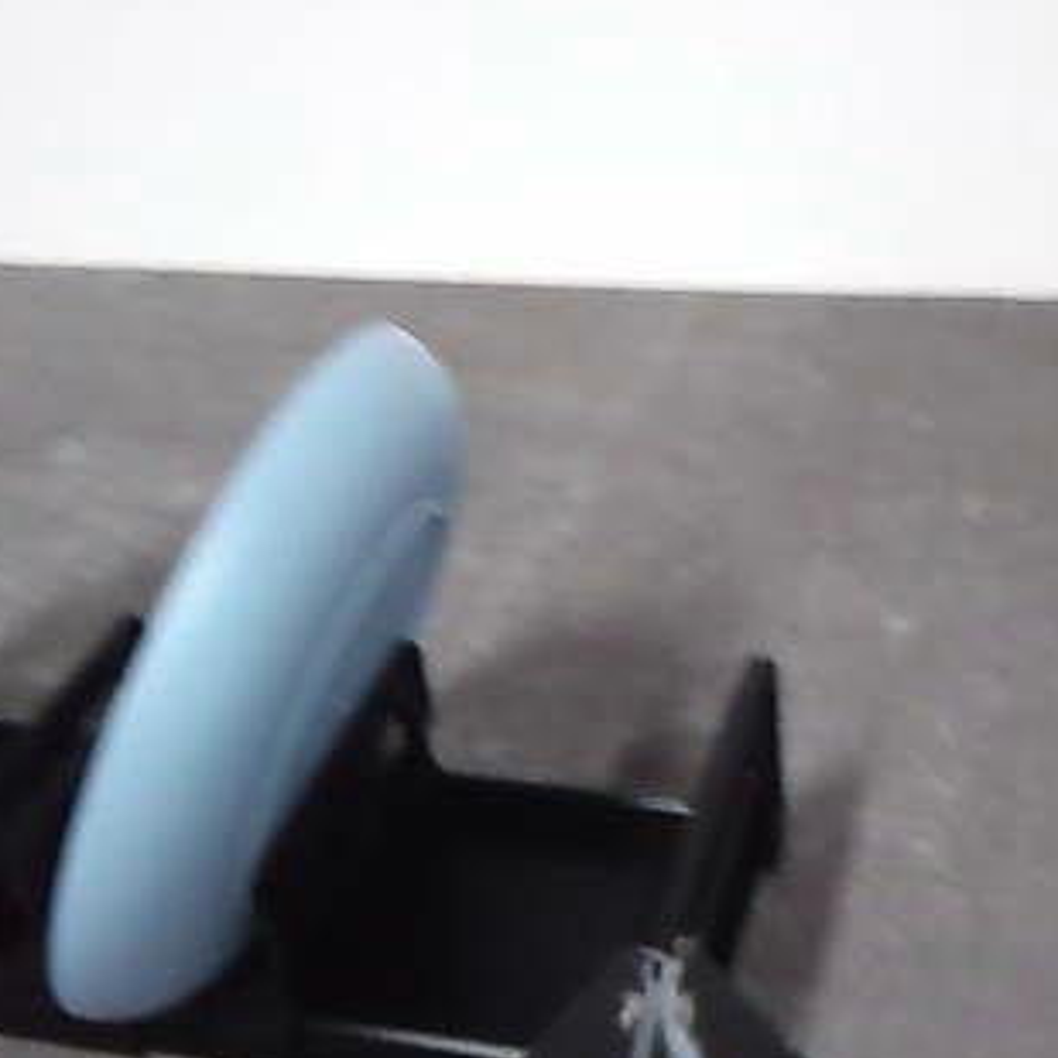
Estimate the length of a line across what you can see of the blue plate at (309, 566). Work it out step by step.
Real span ≈ 17.9 cm
Edges: (65, 1008), (430, 362)
Span in pixels = √((430 - 65)² + (1008 - 362)²) = 742 px
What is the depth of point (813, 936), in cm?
46.1
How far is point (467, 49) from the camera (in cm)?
77.1
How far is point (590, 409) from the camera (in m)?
0.713
